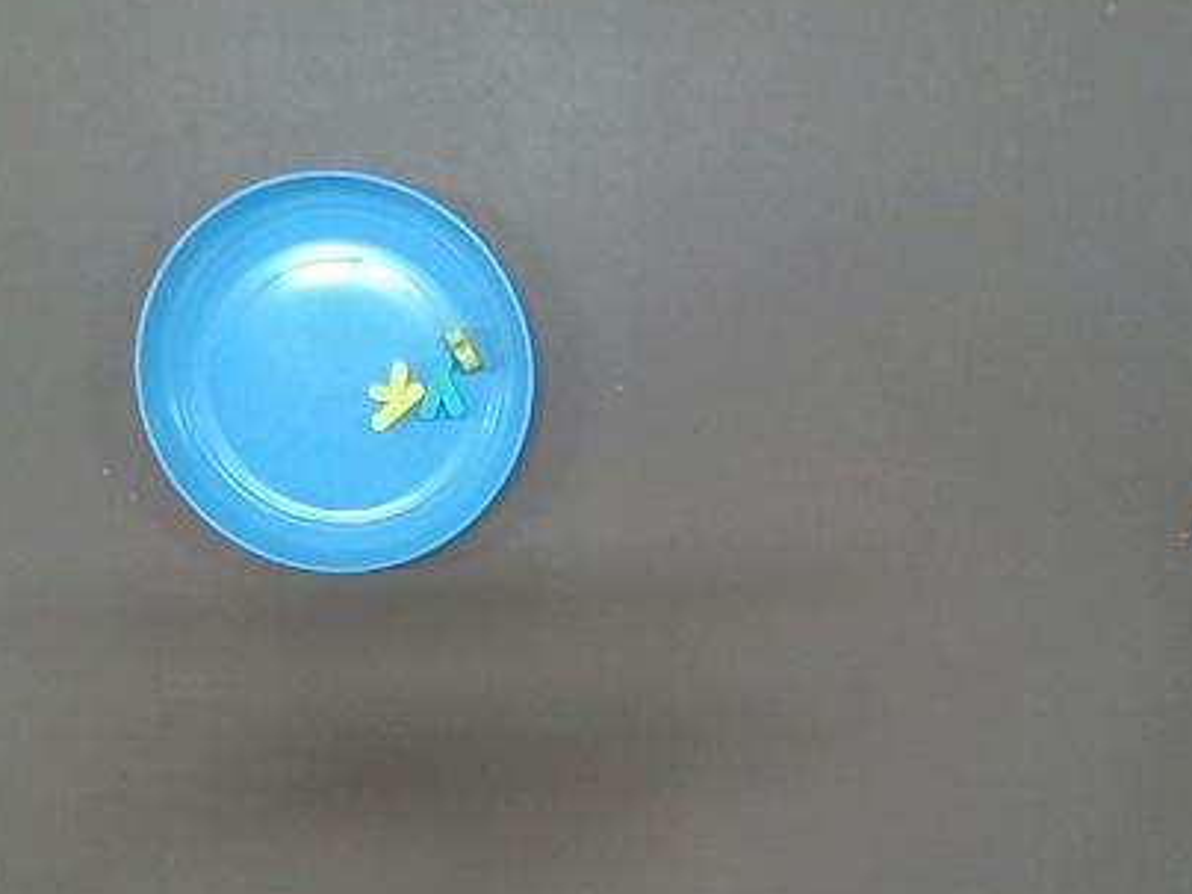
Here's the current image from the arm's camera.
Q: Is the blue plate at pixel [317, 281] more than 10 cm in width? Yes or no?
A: yes
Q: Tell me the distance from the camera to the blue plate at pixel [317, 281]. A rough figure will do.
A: about 58 cm
